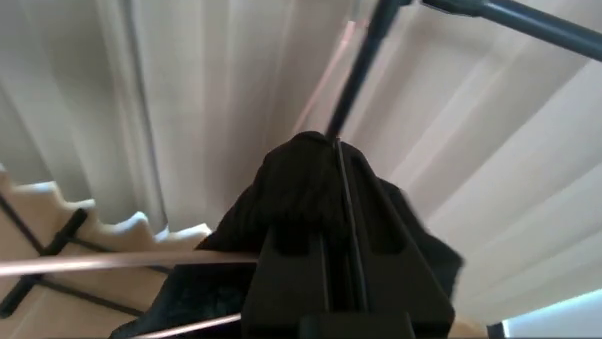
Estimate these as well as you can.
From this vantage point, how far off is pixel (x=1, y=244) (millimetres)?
1052 mm
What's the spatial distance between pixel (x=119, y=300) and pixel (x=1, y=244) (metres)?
0.431 m
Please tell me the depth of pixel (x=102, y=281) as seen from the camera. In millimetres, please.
1070 mm
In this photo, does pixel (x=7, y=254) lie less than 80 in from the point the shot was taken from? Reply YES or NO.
YES
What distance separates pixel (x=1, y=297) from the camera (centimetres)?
97.1 cm
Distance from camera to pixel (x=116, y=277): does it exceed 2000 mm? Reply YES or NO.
NO
